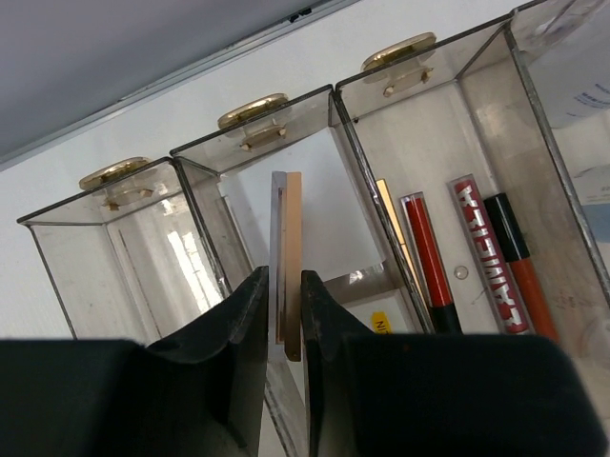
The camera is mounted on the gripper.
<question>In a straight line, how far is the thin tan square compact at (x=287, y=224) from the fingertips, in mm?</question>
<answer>27</answer>
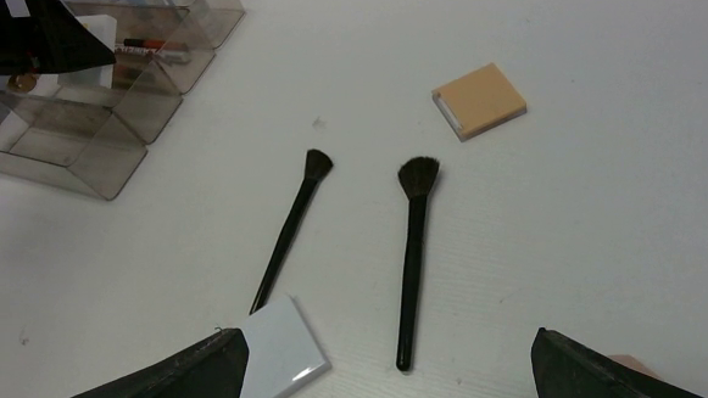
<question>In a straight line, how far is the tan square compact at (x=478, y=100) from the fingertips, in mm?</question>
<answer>357</answer>
